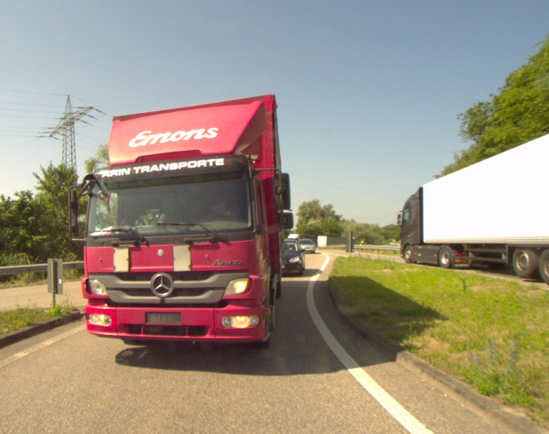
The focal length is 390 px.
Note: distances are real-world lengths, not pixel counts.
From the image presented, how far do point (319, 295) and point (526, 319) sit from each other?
15.8 feet

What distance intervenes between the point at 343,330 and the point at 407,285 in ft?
19.2

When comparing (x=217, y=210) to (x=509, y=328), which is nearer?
(x=217, y=210)

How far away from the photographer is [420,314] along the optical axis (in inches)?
286

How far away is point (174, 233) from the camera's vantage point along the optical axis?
5581mm

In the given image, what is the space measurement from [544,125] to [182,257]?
33.1 meters

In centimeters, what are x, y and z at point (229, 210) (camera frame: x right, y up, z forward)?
(-67, 9, 554)

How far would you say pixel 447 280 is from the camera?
42.8 ft

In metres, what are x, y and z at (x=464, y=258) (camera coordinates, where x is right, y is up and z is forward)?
(7.15, -1.77, 18.16)

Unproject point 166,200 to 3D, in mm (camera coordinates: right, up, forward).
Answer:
(-1620, 256, 5605)

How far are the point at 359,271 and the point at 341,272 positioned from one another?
1168mm

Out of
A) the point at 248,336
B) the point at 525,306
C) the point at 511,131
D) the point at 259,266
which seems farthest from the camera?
the point at 511,131

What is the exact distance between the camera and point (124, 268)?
4.16 meters

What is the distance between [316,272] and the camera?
61.7 feet

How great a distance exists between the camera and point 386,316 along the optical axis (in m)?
7.91

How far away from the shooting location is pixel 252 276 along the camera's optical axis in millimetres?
4256

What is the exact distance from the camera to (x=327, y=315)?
8561 mm

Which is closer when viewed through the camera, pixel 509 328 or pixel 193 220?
pixel 193 220

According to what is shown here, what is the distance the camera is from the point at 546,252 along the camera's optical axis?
42.4 ft

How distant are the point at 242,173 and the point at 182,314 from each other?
1.78 metres

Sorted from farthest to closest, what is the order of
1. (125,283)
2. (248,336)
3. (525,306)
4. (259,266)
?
(525,306), (259,266), (248,336), (125,283)

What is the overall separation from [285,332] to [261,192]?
274 cm

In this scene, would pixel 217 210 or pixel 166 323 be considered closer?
pixel 166 323
